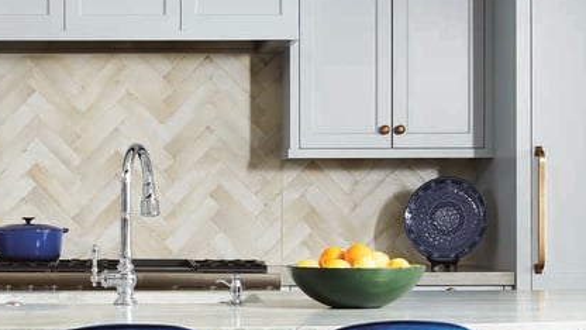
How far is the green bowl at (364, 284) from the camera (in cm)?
342.0
